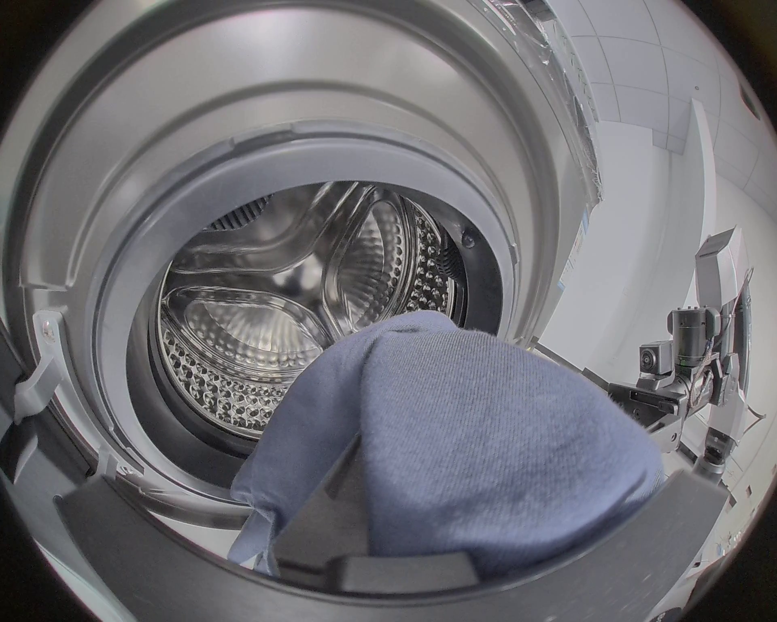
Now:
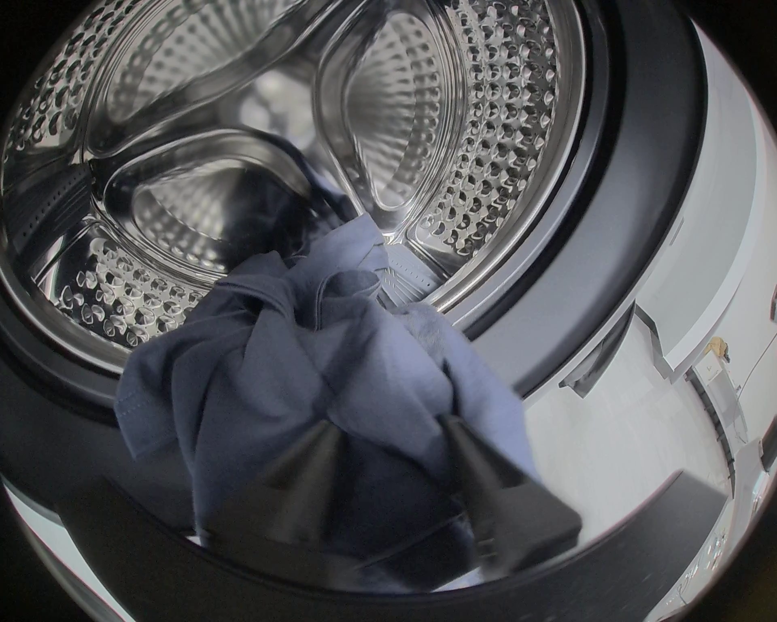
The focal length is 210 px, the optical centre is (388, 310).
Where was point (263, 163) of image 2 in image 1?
[285, 309]
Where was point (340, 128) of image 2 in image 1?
[335, 288]
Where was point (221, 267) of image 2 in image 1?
[244, 361]
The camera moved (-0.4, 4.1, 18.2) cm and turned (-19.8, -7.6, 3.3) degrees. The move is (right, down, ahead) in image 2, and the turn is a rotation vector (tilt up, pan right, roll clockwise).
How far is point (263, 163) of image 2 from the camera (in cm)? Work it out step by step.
Same point in image 1: (285, 309)
Lens distortion: too large to triangulate
Depth by eye ≈ 18.6 cm
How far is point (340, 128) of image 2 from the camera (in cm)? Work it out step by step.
Same point in image 1: (335, 288)
Lens distortion: too large to triangulate
Depth by eye ≈ 19.1 cm
